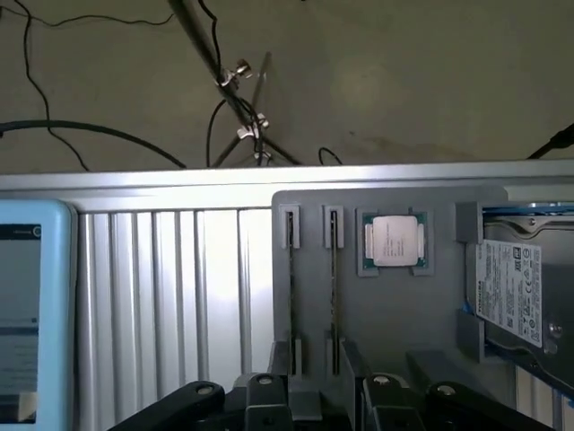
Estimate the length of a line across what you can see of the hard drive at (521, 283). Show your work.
Actual size ≈ 10.6 cm
Opposite edges: (521, 208), (521, 366)
Size in pixels = 366 - 208 = 158 px
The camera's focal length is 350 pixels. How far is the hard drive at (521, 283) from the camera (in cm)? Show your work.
Distance = focal length × actual size / size in pixels = 350 × 10.6 / 158 = 23.5 cm
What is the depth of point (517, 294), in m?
0.23
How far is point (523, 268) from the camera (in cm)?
22.6
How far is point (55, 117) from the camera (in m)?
1.18
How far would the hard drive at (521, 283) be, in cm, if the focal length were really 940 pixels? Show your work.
Distance = focal length × actual size / size in pixels = 940 × 10.6 / 158 = 63.1 cm
